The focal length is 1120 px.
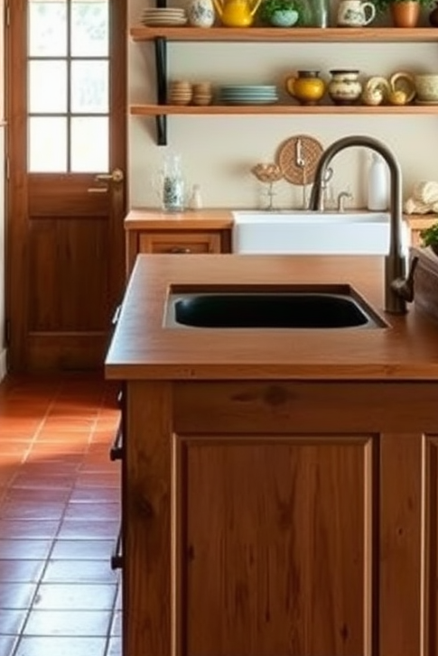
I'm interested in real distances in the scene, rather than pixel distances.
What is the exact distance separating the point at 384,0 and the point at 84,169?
171 centimetres

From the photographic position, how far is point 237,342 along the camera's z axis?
232cm

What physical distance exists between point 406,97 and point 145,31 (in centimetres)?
130

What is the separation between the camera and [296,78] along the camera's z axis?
5324 mm

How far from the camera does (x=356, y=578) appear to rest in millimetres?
2291

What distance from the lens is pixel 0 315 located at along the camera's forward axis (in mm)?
5650

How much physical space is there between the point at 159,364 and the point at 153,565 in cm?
40

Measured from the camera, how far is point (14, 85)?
559 centimetres

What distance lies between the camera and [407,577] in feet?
7.49

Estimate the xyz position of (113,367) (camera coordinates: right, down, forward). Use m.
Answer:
(-0.20, 0.07, 2.14)

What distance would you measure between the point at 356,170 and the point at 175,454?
11.6 ft

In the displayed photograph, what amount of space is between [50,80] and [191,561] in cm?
383

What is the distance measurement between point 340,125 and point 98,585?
296 cm

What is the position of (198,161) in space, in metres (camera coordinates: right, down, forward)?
(-0.10, -0.83, 5.54)

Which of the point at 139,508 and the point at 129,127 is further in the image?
the point at 129,127

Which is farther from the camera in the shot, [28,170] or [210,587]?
[28,170]

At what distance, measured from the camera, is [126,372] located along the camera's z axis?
7.02ft

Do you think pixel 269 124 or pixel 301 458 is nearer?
pixel 301 458

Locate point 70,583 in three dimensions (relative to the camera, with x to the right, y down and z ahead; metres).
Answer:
(-0.43, 0.73, 3.32)

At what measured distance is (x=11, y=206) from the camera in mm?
5702

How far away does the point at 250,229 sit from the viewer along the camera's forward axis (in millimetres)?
4911
